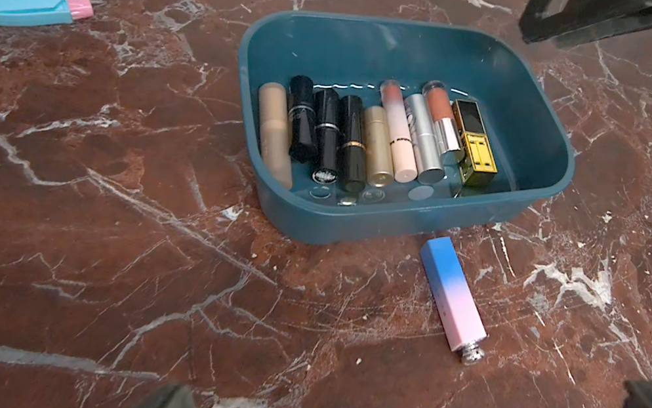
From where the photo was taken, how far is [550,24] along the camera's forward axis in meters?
0.234

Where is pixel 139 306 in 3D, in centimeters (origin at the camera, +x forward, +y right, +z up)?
(28.1, -10.2, -5.3)

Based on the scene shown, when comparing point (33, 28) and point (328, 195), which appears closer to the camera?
point (328, 195)

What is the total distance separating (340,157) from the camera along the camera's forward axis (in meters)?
0.336

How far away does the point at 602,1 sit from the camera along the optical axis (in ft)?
0.651

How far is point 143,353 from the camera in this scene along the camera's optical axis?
270 mm

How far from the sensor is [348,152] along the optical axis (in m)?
0.334

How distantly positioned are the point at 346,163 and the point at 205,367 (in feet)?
0.492

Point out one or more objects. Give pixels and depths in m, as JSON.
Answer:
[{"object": "small silver knob", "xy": [471, 356], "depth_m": 0.287}]

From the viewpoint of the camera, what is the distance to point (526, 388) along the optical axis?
0.959ft

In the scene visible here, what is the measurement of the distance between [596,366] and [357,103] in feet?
0.861

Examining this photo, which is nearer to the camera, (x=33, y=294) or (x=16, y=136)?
(x=33, y=294)

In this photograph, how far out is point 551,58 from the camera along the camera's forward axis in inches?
19.08

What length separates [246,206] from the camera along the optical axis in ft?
1.059

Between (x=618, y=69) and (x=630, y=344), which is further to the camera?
(x=618, y=69)

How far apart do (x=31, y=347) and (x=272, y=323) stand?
119 millimetres

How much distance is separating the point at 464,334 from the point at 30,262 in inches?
10.09

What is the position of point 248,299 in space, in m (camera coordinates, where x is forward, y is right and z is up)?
(0.292, -0.044, -0.054)
